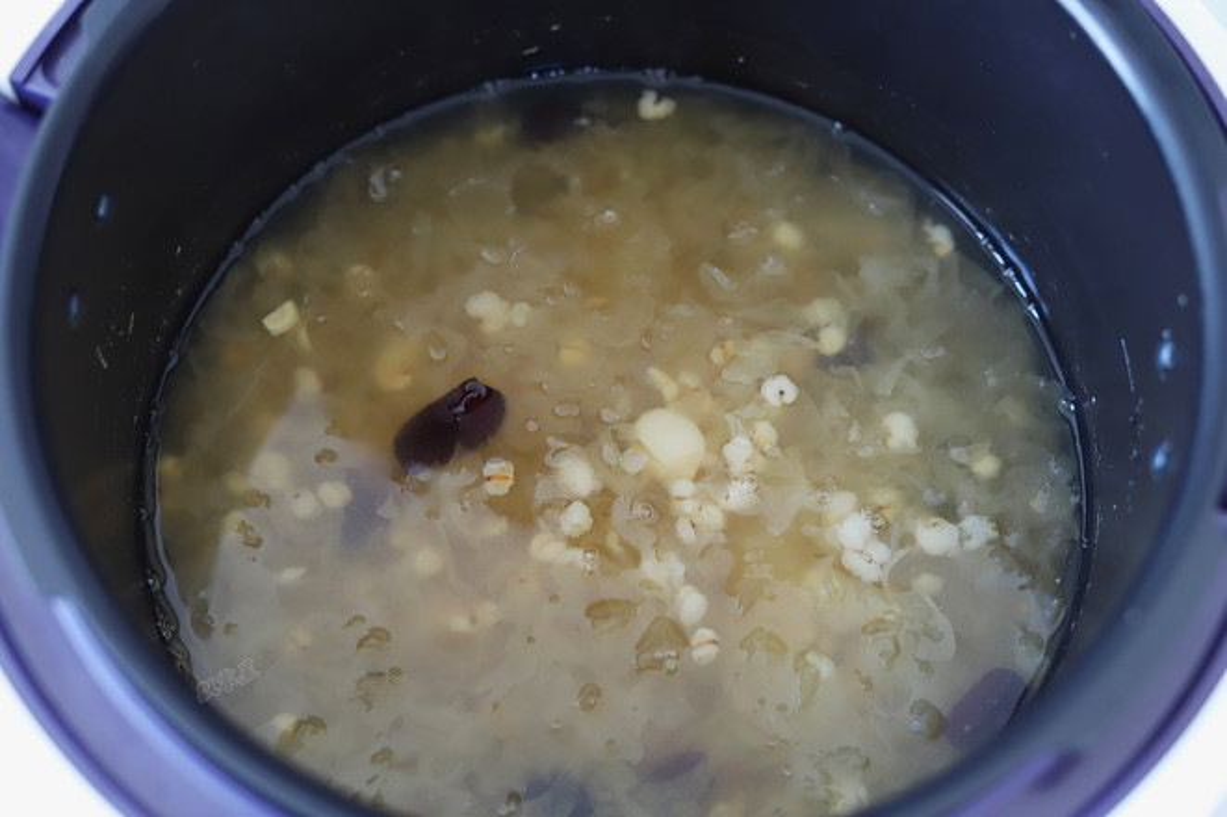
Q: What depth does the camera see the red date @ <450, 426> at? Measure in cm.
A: About 38.8 cm
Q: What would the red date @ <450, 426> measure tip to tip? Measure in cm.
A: About 2.6 cm
